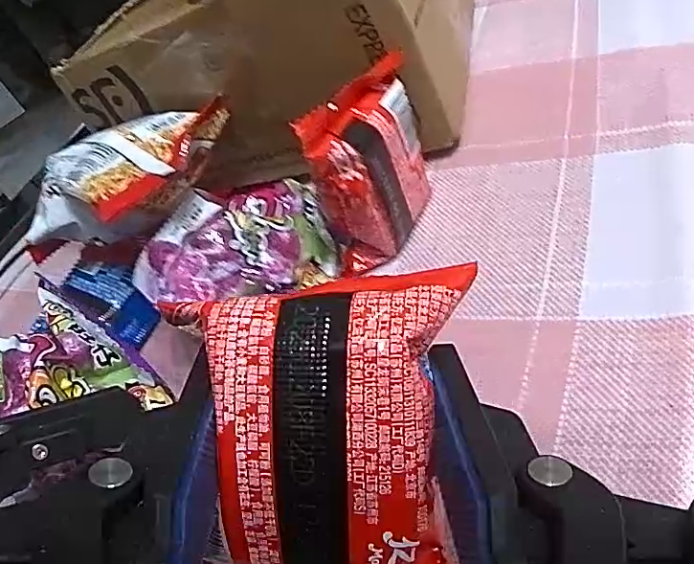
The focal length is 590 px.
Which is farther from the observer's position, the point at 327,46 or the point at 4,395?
the point at 327,46

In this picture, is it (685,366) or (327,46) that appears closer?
(685,366)

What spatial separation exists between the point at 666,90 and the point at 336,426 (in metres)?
0.21

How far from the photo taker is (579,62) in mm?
257

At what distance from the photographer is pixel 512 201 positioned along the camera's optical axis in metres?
0.22

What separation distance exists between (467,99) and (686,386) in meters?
0.18

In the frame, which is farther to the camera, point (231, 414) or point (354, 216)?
point (354, 216)

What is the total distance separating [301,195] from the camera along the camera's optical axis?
23.8 cm

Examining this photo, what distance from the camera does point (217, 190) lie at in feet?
1.04

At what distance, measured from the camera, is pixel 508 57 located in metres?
0.29

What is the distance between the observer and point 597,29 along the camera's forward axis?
268 mm

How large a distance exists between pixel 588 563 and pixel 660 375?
109 mm

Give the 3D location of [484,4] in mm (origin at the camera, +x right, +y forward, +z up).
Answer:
(89, 337, 173)

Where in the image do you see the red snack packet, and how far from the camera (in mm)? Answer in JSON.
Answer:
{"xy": [338, 420], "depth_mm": 107}

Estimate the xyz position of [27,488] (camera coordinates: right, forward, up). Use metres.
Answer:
(-0.086, 0.138, -0.059)

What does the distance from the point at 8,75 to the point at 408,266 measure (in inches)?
123.51

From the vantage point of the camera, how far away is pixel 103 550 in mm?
67

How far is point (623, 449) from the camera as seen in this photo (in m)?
0.15
